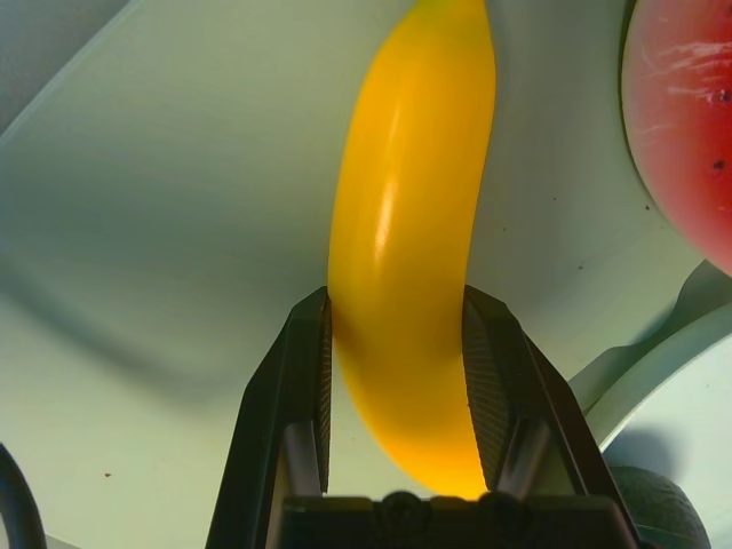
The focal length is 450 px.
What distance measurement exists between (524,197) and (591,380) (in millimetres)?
85

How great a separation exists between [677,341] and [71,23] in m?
0.202

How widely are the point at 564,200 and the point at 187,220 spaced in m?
0.107

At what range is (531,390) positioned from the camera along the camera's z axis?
8.5cm

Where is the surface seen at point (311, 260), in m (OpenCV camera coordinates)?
(-0.014, -0.004, 0.128)

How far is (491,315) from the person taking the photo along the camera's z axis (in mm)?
107

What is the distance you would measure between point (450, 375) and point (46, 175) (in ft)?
0.363

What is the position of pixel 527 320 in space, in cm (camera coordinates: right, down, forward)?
(5.6, 1.6, 15.1)

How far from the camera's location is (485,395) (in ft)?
0.327

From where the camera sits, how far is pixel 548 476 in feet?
0.253

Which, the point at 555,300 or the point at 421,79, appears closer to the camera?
the point at 421,79

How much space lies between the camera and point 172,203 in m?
0.112

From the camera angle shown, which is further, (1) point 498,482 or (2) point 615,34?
(2) point 615,34

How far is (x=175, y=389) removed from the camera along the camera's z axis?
134mm

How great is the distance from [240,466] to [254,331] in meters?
0.064

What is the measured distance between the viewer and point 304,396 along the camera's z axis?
0.084m

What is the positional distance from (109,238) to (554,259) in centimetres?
12.7

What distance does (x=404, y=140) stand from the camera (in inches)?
3.88

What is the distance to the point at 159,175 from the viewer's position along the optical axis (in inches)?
4.29

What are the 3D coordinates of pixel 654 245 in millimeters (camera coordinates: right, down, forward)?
(99, -10, 150)

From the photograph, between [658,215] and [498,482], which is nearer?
[498,482]
